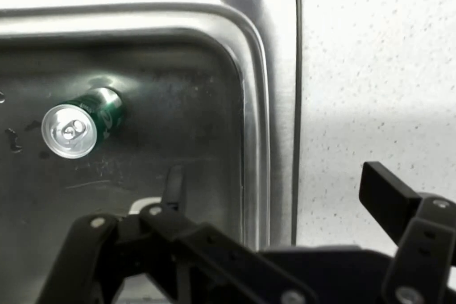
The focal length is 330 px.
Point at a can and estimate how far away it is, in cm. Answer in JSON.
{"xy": [81, 121], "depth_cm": 31.5}
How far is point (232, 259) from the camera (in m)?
0.083
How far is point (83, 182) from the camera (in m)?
0.448
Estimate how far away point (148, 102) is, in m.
0.414
